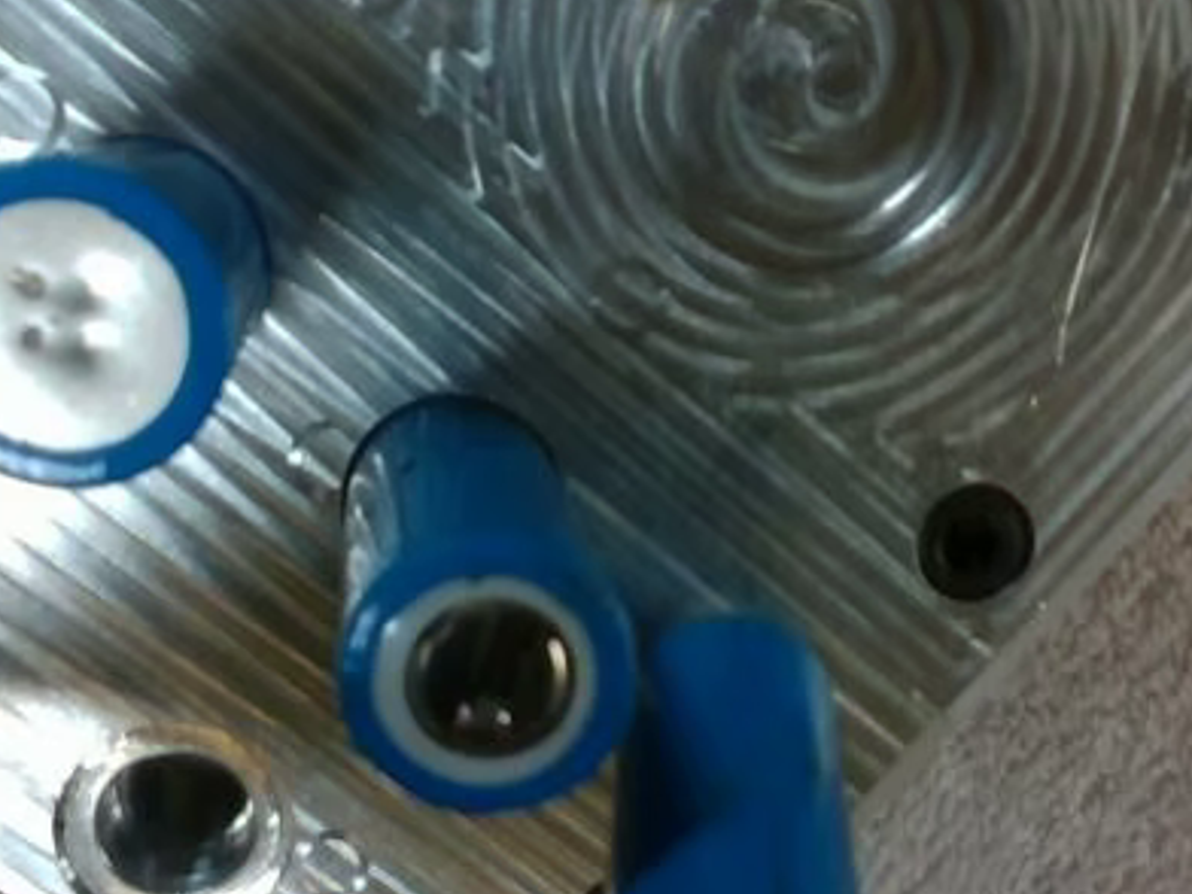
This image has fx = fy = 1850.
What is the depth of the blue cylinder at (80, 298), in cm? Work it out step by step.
Actual span ≈ 1.8 cm
Edges: (50, 155), (118, 479)
Span in pixels = √((118 − 50)² + (479 − 155)²) = 331 px
Distance from the camera = focal length × actual span ÷ span in pixels = 1850 × 1.8 ÷ 331 = 10.1 cm
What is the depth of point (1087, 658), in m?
0.225
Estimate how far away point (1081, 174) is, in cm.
15.1
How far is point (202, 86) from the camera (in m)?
0.140
